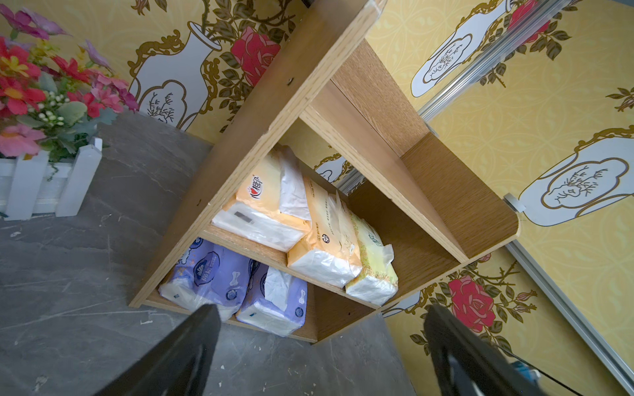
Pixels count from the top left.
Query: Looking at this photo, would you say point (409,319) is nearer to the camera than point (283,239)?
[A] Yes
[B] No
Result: [B] No
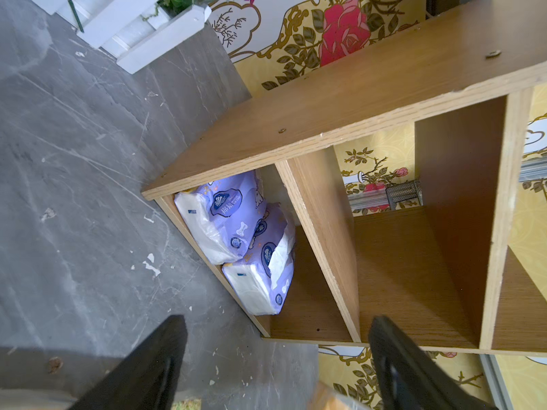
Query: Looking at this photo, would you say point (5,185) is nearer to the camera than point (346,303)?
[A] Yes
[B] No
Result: [A] Yes
